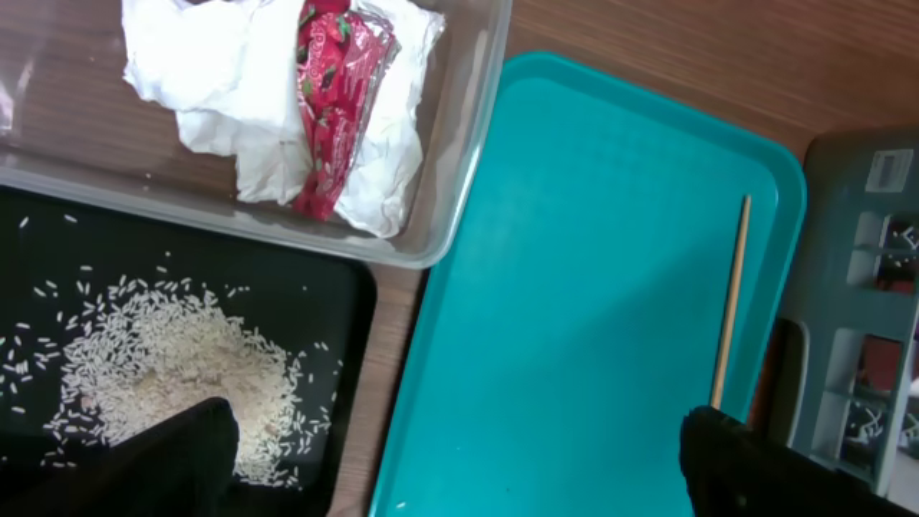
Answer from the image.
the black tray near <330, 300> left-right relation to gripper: Left.
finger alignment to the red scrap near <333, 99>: Left by 3.0 inches, then up by 1.4 inches.
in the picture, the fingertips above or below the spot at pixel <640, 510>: Above.
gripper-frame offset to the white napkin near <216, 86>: Left by 6.0 inches, then up by 1.7 inches, then forward by 9.2 inches.
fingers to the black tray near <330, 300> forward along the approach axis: 8.3 inches.
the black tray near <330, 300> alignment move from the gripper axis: Left by 3.6 inches, then down by 3.9 inches.
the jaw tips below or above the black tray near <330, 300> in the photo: Below.
